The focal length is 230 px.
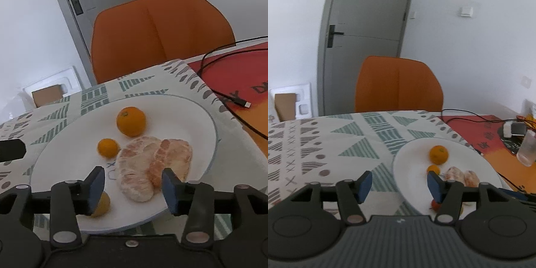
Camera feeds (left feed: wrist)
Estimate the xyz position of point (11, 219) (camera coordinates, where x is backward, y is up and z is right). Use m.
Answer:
(-0.062, -0.028, -0.040)

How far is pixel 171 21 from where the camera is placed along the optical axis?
683 mm

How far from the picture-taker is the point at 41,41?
146.8 cm

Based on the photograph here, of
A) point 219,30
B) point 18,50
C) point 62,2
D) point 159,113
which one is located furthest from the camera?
point 18,50

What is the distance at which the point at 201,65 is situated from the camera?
43.3 centimetres

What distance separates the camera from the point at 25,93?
5.289ft

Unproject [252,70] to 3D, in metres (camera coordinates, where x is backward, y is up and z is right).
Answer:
(-0.360, 0.113, 0.217)

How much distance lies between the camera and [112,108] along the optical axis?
31.3 centimetres

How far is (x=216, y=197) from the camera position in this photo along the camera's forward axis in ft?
0.29

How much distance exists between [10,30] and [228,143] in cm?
172.6

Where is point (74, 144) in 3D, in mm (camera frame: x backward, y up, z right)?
(-288, -15, -77)

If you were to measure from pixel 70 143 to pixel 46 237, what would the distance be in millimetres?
126

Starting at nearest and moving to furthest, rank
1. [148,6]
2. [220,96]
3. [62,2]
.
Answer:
[220,96], [148,6], [62,2]

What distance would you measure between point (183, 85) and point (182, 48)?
0.40m

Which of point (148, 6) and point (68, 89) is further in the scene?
point (68, 89)

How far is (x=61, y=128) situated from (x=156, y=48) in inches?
18.59

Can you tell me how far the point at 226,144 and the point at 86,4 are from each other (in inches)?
60.56

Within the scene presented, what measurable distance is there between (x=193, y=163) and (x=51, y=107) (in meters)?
0.38

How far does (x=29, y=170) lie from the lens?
1.004 feet

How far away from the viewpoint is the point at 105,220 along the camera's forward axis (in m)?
0.19

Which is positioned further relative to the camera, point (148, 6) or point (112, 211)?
point (148, 6)

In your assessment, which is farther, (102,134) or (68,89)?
(68,89)

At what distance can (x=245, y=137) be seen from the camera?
0.21 metres
